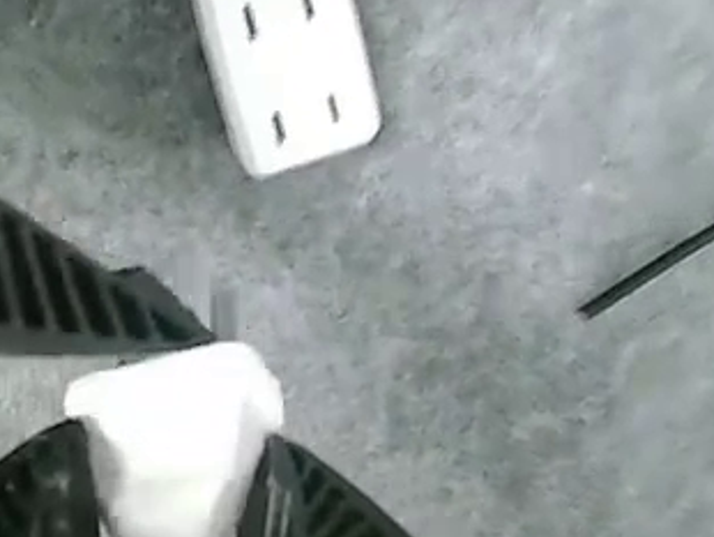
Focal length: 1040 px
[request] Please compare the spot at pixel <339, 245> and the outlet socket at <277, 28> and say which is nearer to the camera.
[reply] outlet socket at <277, 28>
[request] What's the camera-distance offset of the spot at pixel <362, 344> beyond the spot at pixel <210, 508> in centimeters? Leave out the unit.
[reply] 14.0
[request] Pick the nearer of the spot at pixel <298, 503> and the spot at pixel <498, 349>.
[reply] spot at pixel <298, 503>
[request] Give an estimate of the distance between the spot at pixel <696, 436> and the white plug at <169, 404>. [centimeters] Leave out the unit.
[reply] 20.3
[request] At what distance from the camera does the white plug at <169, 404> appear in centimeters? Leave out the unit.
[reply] 11.2
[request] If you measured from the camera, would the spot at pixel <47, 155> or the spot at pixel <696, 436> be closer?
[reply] spot at pixel <47, 155>
